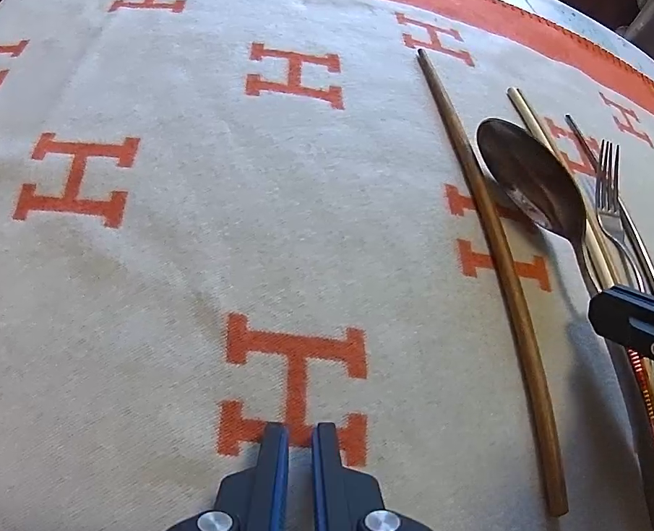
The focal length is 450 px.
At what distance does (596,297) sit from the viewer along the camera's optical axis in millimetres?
157

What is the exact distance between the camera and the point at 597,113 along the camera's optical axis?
0.268m

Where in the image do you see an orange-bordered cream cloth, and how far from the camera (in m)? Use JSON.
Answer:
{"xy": [141, 266], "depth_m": 0.140}

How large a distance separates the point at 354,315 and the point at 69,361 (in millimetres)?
95

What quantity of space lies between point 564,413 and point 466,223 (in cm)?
8.7

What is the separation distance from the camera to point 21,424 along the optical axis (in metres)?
0.106

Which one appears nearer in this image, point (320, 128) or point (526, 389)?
point (526, 389)

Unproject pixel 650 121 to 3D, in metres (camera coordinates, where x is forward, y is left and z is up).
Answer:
(0.300, -0.283, 0.134)

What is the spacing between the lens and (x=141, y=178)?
6.12 inches

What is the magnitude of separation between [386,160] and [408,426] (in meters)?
0.109

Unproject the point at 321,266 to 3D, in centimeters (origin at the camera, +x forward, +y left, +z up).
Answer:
(15.5, 0.2, 0.0)

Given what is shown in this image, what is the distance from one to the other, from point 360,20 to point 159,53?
0.397 feet

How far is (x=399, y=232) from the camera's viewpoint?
16.9cm

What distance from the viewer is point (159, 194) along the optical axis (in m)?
0.154

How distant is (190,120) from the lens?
17.4 cm

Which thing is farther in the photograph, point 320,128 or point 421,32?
point 421,32

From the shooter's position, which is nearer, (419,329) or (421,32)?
(419,329)

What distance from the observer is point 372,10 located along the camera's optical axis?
25.1 centimetres
